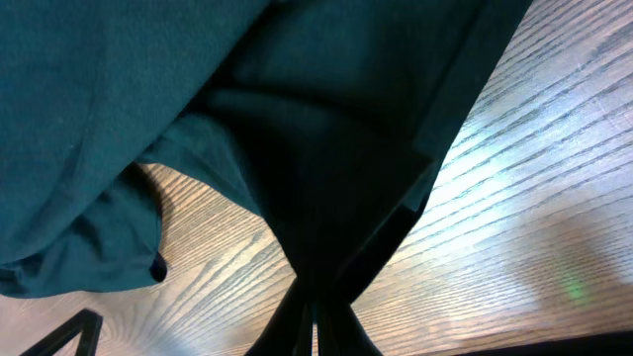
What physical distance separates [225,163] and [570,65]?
180 mm

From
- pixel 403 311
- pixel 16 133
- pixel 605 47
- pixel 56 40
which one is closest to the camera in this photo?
pixel 605 47

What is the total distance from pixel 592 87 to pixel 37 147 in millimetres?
310

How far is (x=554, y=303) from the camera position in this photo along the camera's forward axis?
22.0 cm

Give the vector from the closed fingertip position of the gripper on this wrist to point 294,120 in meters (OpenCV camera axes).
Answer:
(-0.010, -0.066, 0.081)

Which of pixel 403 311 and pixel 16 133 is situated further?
pixel 403 311

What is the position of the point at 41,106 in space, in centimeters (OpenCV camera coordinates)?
(-16.6, -4.3, 19.4)

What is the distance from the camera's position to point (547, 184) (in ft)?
0.559

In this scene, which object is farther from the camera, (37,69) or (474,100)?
(37,69)

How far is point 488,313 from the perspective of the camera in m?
0.244

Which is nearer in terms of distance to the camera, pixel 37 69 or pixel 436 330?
pixel 37 69

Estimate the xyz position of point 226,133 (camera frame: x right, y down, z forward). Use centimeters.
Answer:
(-5.0, -2.5, 18.5)

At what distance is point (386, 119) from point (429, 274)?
0.129m

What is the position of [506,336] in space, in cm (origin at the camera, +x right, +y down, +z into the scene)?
(15.1, 12.5, 24.8)

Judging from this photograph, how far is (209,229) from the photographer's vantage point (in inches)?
10.52

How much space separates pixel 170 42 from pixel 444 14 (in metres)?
0.122

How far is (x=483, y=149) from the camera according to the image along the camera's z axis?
0.552 ft

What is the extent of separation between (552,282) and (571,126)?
0.382ft

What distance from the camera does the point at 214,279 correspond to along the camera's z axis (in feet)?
1.021

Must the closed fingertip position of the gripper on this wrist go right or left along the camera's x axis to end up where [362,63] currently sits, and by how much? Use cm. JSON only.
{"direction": "right", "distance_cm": 2.4}

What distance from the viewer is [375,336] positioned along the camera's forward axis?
0.302m

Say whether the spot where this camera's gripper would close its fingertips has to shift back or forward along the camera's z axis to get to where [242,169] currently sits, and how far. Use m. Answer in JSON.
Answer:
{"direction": "forward", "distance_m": 0.092}

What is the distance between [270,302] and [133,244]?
0.444 ft

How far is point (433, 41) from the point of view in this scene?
0.472 feet

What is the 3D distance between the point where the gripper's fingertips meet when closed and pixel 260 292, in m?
0.228

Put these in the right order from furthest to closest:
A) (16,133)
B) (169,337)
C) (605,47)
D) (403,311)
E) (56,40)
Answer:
(169,337) → (403,311) → (16,133) → (56,40) → (605,47)

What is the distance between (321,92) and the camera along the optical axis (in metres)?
0.170
